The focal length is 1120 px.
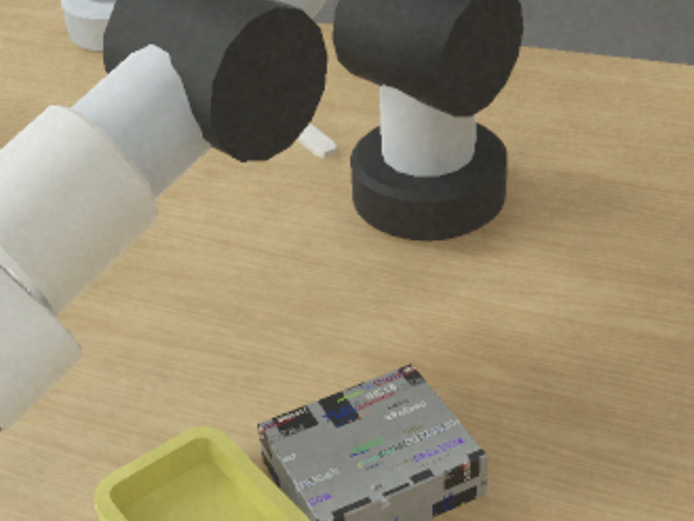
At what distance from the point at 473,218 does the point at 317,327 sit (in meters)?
0.118

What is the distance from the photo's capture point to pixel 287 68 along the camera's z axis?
502 mm

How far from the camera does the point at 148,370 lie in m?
0.590

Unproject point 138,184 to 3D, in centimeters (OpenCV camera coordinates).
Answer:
(-8.8, -3.2, 47.0)

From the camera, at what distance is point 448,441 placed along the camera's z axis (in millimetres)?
502

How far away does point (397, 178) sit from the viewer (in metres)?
0.655

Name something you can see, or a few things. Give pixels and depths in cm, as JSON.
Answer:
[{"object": "box", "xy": [372, 460], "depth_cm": 49.5}]

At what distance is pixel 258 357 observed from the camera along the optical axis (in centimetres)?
59.3

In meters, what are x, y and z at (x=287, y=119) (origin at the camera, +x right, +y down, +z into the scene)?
(-0.027, -0.064, 0.515)

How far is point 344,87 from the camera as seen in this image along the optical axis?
2.663 feet

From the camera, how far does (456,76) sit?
599mm

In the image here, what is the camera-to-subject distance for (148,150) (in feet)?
1.568
